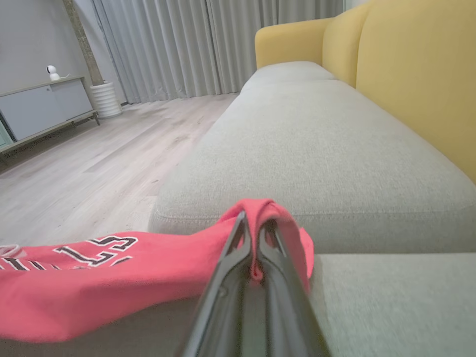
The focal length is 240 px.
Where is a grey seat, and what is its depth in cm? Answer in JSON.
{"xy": [304, 147], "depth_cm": 47.8}
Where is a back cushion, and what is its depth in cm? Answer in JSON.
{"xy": [464, 60], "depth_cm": 42.7}
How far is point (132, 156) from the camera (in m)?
1.660
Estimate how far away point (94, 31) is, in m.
3.013
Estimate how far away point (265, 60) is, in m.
2.360
